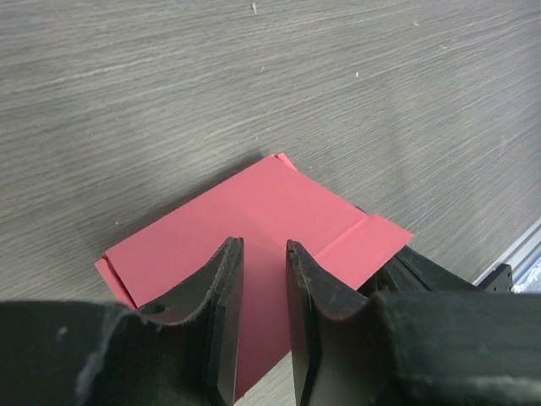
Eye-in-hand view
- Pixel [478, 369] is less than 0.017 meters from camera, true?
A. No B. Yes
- A.
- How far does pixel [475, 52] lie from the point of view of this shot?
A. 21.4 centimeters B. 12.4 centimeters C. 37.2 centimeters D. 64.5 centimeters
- C.
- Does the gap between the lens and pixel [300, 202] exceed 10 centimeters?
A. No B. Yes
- B.
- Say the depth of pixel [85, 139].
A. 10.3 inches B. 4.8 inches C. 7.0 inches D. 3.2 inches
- C.
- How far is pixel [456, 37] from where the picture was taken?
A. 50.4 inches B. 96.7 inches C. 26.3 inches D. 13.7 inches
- D.
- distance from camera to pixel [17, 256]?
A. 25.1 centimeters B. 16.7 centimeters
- B.
